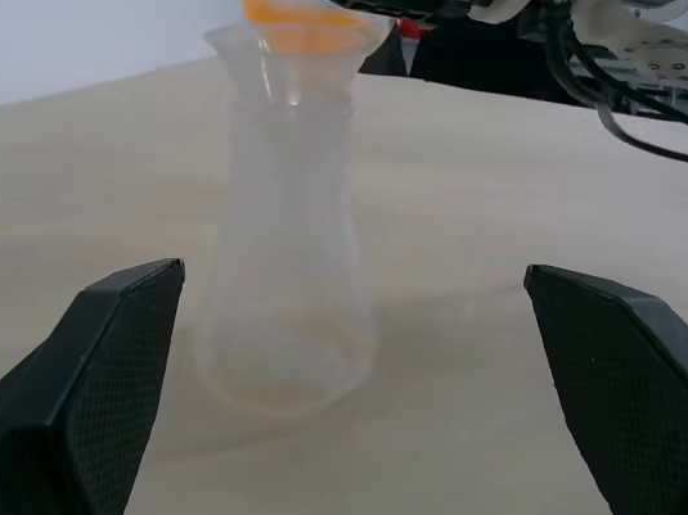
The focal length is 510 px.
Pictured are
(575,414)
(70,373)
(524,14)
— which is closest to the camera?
(70,373)

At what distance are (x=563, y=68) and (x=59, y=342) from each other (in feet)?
0.879

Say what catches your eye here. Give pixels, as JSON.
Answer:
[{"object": "small clear funnel", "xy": [283, 55]}]

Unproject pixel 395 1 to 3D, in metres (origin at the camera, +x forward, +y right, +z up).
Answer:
(0.234, 0.024, 0.120)

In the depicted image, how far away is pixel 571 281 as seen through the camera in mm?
89

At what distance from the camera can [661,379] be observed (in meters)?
0.066

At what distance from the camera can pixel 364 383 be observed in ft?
0.786

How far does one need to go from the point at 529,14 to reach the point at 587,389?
211 mm

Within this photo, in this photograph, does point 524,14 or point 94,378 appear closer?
point 94,378

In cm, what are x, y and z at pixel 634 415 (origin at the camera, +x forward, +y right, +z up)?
(7.1, 4.0, -2.2)

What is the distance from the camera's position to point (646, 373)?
69 mm

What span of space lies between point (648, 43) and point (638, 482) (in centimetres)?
26.6

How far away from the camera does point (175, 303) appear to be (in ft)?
0.313

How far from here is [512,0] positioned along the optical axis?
22.9 cm

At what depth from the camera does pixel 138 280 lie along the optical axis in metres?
0.079

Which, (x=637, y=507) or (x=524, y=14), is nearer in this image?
(x=637, y=507)

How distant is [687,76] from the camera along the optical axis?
10.81 inches

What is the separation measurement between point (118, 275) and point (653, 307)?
0.271ft
